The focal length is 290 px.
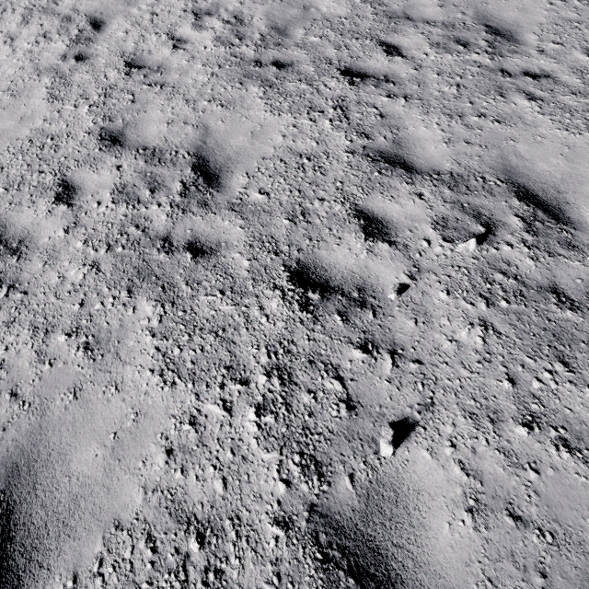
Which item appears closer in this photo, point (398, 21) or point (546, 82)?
point (546, 82)

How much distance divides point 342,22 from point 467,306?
20.6 feet

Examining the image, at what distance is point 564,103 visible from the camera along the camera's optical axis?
425 cm

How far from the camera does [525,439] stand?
2.21 m

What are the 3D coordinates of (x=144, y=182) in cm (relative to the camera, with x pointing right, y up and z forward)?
(-204, 152, 401)

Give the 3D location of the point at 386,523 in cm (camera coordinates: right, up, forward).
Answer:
(63, -156, 201)

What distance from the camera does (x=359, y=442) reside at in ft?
7.45

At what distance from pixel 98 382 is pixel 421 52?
22.6 ft

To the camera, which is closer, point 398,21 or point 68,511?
point 68,511

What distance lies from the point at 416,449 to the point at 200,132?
4.85 m

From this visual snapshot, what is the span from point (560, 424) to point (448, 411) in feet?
2.68

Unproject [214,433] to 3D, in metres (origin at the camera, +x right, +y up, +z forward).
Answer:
(-0.64, -1.12, 2.38)

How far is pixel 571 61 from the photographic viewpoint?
4770 mm

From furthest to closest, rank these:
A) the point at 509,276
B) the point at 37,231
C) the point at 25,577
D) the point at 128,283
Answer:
the point at 37,231, the point at 128,283, the point at 509,276, the point at 25,577

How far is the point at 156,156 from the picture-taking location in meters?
4.25

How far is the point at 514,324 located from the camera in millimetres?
2682

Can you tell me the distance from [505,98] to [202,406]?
5.81 m

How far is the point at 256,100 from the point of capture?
4766 millimetres

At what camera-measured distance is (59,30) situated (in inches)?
255

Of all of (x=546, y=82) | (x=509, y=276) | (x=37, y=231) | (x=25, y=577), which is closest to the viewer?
(x=25, y=577)

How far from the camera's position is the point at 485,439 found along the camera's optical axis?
223 cm

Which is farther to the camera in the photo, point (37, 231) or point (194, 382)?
point (37, 231)

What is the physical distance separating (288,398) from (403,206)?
101 inches
